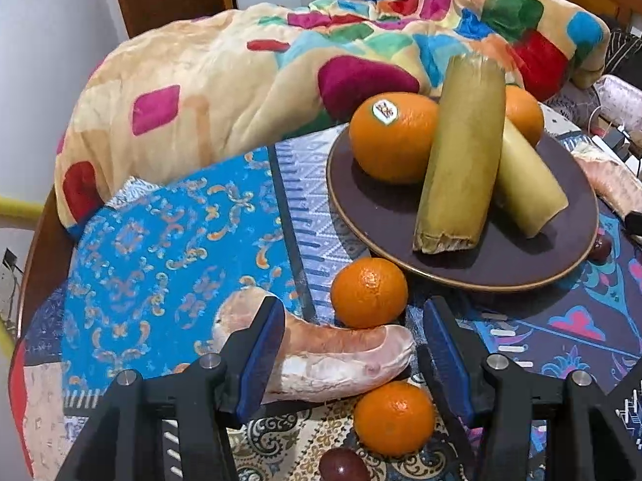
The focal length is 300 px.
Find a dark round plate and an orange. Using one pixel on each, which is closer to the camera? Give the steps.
Dark round plate: pixel (379, 212), depth ≈ 18.2 cm
Orange: pixel (368, 294), depth ≈ 13.0 cm
Compare the depths: 13.0 < 18.2
Closer: orange
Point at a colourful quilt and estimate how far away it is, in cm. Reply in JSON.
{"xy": [186, 97], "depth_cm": 37.7}
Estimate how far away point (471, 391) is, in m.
0.07
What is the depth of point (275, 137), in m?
0.38
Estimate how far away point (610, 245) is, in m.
0.15
